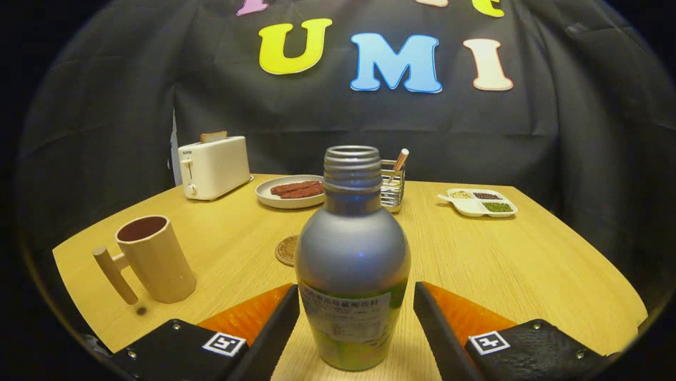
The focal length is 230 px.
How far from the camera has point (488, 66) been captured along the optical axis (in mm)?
583

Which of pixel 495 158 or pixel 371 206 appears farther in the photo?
pixel 495 158

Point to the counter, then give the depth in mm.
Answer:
(526, 265), 233 mm

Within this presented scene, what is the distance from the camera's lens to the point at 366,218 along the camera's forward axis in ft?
0.35

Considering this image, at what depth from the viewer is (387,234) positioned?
10.6 cm

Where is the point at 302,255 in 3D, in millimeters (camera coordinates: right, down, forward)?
(-18, 36, 110)

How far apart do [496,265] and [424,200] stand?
0.863 feet

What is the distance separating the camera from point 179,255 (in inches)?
8.92

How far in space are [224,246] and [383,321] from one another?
0.34 metres

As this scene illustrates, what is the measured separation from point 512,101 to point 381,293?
85.6cm

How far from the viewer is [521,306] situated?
0.17m

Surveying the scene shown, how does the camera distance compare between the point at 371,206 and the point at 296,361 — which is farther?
the point at 296,361

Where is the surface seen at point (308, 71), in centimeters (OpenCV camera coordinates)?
(-12.0, -51.1, 77.7)

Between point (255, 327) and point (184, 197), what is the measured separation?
0.74 meters

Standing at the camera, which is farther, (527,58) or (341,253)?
(527,58)

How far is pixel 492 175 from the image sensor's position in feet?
2.21

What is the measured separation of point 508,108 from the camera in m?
0.60

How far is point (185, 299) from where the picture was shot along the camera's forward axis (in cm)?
22.6
